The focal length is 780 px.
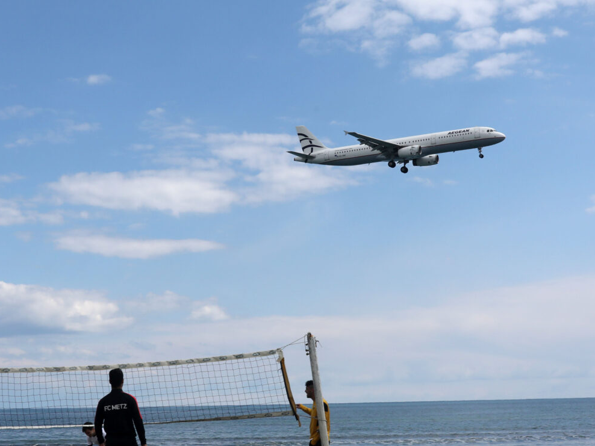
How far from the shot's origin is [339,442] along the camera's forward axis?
129 ft

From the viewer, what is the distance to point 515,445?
1417 inches

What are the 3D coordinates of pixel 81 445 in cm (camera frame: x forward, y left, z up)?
(3564, 1015, -1047)

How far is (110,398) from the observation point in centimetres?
831

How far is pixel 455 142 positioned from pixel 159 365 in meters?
36.0

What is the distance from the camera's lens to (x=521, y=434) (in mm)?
48271

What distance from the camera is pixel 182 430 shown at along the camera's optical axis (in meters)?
49.2

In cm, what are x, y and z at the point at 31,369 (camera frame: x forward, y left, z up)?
(1122, 395, -219)

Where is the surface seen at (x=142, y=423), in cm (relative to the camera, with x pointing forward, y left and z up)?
(828, 169, -217)

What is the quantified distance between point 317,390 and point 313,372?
0.23 metres

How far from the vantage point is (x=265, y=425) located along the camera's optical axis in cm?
5859

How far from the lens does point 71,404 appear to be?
41.5 feet

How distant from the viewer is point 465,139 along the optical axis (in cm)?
4387

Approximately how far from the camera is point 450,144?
44.1 metres

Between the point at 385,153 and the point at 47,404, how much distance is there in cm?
3474
